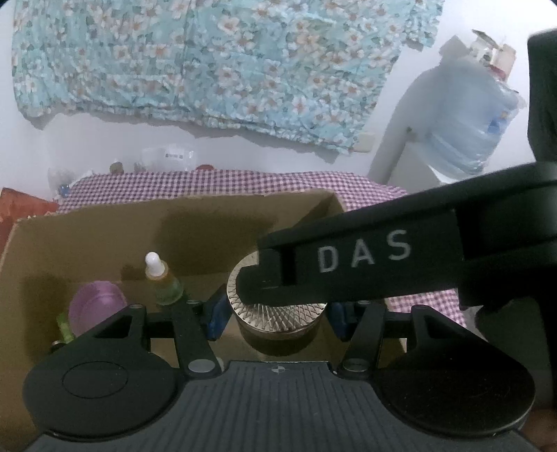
Given the spot at pixel 116,194 and the spot at pixel 185,80, the farther one from the lens is the spot at pixel 185,80.
The spot at pixel 93,283 appears at a camera distance of 22.0 cm.
The depth at the spot at pixel 364,79 is 71.0 cm.
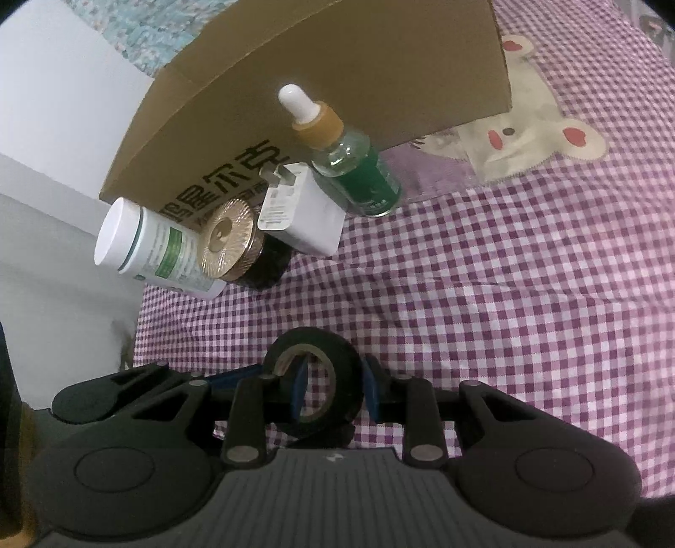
Given the spot at pixel 239,309 and the spot at pixel 507,118, the farther one from the lens is the spot at pixel 239,309.
The spot at pixel 362,431 appears at a camera distance of 15.5 cm.
The depth at the spot at pixel 486,115 is 17.0 cm.
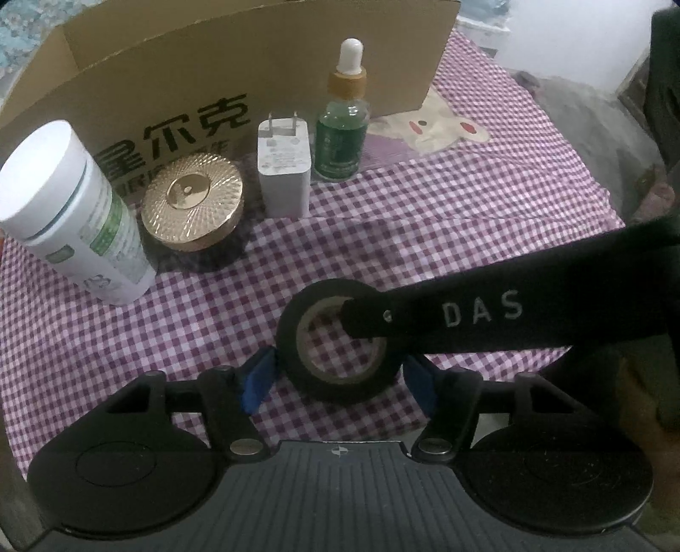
Given the spot at pixel 209,361 and the spot at pixel 487,117, the farther one from the lens is the spot at pixel 487,117.
The spot at pixel 511,131 appears at a camera distance of 26.7 cm.
The depth at the spot at pixel 124,383 is 15.0 cm.
